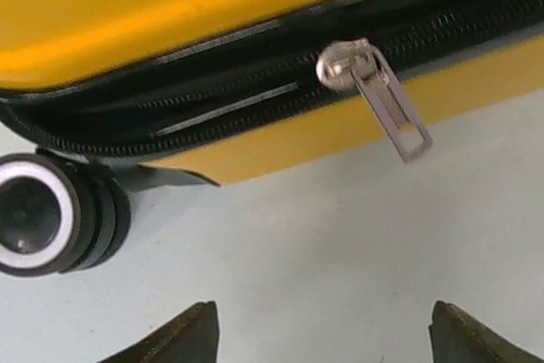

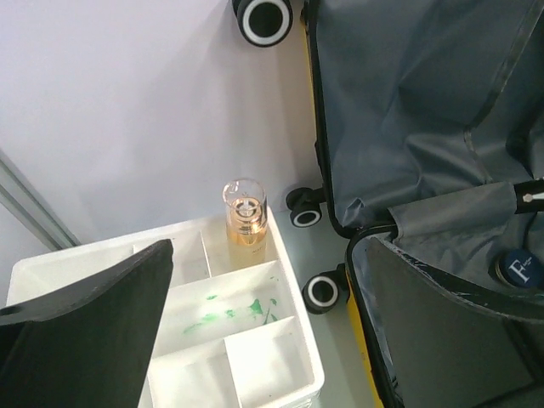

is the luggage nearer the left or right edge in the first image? Left
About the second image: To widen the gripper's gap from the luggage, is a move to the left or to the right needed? Left
